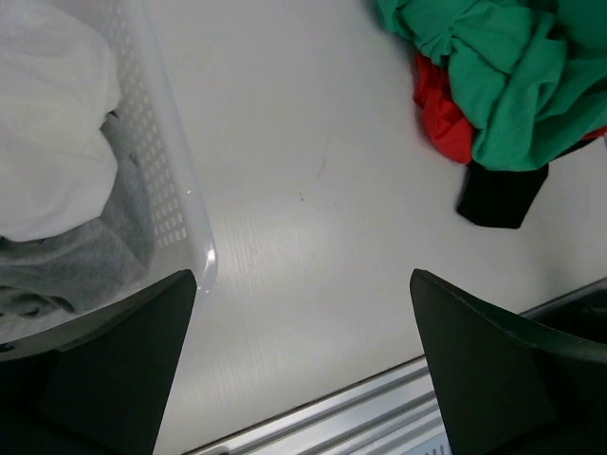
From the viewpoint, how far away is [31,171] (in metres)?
0.209

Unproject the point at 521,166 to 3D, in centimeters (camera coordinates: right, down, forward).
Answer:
(28.0, -8.7, 47.9)

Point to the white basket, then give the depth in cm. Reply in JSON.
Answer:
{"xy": [181, 190], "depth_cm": 24.1}

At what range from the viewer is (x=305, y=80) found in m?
0.404

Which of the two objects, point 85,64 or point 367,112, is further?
point 367,112

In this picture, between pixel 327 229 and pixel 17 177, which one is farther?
pixel 327 229

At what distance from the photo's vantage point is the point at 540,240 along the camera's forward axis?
536mm

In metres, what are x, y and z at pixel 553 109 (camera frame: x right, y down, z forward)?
(0.290, -0.145, 0.430)

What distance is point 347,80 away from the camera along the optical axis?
1.397ft

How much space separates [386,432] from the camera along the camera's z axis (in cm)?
40.0

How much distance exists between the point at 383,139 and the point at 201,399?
33.6 centimetres

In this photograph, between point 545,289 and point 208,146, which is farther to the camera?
point 545,289

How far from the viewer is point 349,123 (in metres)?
0.421

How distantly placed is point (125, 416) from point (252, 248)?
0.270 meters

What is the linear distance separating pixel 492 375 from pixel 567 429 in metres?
0.022

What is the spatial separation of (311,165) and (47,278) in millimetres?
255

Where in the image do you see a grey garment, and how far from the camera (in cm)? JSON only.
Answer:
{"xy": [77, 257], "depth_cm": 24.3}

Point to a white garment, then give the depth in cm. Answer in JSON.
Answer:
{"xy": [47, 124], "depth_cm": 21.5}

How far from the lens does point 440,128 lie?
1.447ft

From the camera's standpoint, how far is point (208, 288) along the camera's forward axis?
0.795 feet
